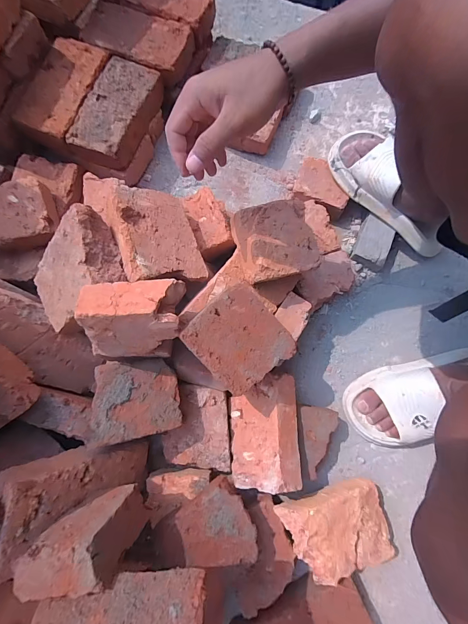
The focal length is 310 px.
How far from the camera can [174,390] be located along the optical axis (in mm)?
447

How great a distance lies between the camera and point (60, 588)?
0.307 metres

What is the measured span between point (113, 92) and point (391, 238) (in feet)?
1.843

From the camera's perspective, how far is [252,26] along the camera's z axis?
0.684 m

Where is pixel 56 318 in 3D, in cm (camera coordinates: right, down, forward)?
(-24.7, 0.9, 43.2)

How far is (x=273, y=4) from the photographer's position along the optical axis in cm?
67.3

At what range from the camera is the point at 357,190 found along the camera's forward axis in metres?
0.534

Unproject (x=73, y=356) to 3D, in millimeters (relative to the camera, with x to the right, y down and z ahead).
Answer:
(-247, 68, 478)

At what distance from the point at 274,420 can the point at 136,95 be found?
595 mm

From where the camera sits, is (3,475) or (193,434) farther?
(193,434)

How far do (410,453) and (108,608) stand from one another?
46.9 centimetres

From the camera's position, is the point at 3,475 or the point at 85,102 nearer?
the point at 3,475

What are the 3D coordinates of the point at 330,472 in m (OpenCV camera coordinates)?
(0.161, 0.267, 0.520)

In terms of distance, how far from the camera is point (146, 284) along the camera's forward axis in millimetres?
360

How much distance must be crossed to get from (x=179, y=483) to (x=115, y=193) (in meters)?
0.427

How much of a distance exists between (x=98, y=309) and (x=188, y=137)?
20.9 cm

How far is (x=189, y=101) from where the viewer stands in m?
0.283

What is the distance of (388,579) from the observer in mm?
492

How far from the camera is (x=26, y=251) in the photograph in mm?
537

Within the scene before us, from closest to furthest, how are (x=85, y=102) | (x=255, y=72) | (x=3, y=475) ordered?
(x=255, y=72), (x=3, y=475), (x=85, y=102)

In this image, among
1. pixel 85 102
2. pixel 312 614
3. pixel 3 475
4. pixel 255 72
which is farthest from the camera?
pixel 85 102

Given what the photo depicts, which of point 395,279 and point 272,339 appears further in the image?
point 395,279

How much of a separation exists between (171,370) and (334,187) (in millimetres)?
422
